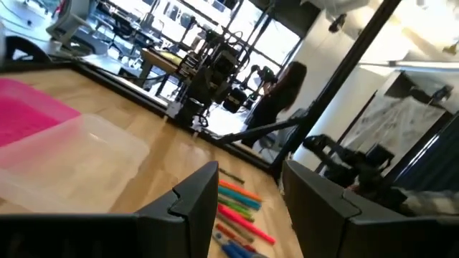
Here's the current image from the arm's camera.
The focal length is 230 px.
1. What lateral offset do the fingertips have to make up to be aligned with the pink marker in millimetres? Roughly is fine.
left: 16 millimeters
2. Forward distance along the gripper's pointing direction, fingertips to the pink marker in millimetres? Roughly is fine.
272 millimeters
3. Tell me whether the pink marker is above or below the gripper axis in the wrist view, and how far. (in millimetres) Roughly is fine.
down: 248 millimeters
